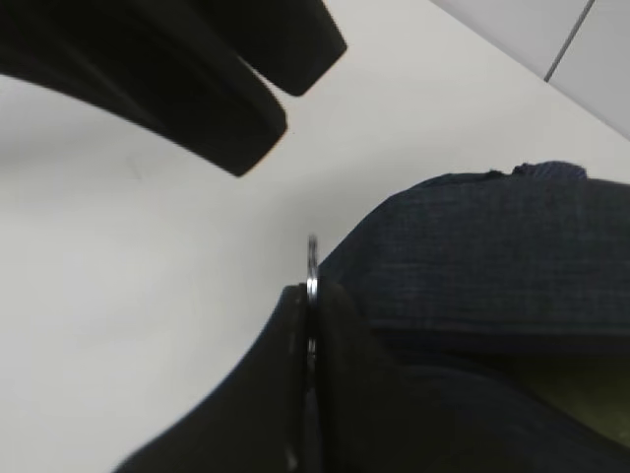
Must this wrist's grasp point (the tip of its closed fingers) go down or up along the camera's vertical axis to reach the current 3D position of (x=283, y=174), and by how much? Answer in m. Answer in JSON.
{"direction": "up", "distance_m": 0.064}

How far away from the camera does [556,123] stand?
19.71 inches

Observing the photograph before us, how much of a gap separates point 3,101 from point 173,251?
0.253 metres

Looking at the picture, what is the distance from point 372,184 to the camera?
1.393ft

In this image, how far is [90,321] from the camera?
0.322 meters

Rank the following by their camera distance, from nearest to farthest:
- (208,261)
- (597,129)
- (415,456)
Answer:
(415,456)
(208,261)
(597,129)

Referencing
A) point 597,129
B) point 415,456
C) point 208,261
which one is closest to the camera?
point 415,456

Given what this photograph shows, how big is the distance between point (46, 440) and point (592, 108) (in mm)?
567

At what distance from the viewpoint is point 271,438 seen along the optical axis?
6.2 cm

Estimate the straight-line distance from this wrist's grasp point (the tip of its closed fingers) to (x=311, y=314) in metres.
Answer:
0.017

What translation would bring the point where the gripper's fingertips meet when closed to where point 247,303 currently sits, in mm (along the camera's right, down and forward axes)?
(-48, 34, 217)

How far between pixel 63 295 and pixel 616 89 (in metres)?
0.536

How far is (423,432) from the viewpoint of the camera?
0.208 ft

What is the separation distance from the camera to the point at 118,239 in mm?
366

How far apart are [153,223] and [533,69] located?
17.96 inches

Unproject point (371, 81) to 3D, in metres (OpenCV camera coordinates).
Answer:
(0.059, -0.149, 0.527)

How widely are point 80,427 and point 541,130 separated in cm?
46.9

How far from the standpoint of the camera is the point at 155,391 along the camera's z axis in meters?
0.295

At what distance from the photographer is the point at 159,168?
1.369ft

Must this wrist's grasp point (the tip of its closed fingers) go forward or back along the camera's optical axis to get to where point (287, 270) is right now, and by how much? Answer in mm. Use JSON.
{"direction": "forward", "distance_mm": 237}

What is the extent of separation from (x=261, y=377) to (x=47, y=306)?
0.994 ft

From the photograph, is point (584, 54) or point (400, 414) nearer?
point (400, 414)

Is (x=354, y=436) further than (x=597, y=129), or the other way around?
(x=597, y=129)

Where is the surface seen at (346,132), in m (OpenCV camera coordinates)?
(0.028, -0.083, 0.467)

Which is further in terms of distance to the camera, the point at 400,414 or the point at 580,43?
the point at 580,43

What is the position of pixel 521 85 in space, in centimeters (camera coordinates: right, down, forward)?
(22.7, -14.8, 54.2)

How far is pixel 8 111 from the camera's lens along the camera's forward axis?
45.1 cm
